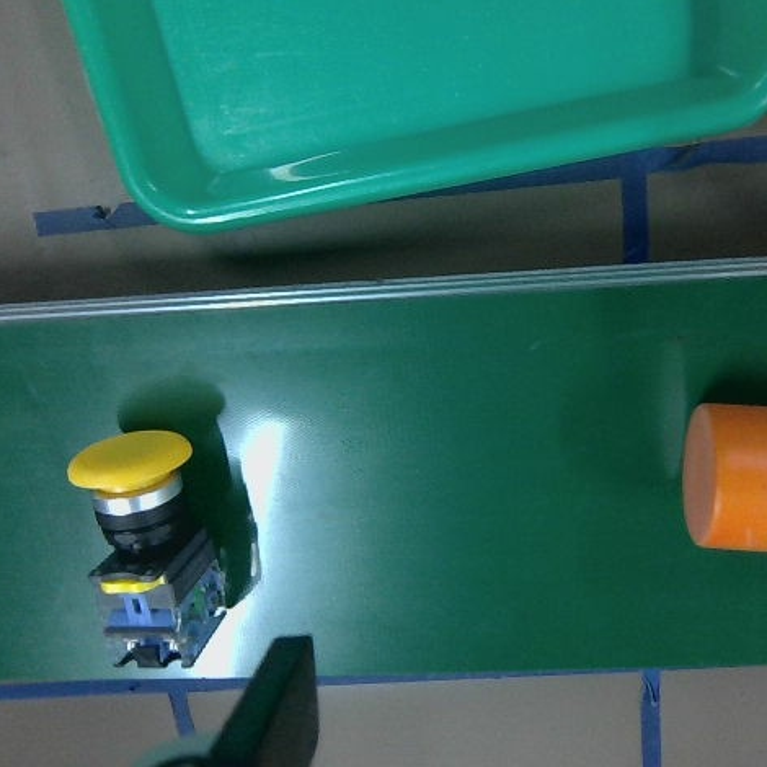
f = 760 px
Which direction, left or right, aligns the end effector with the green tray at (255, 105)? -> left
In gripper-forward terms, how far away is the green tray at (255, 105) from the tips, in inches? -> 6.0 inches
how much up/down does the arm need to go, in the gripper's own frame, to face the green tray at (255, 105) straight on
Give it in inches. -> 5.8 inches up
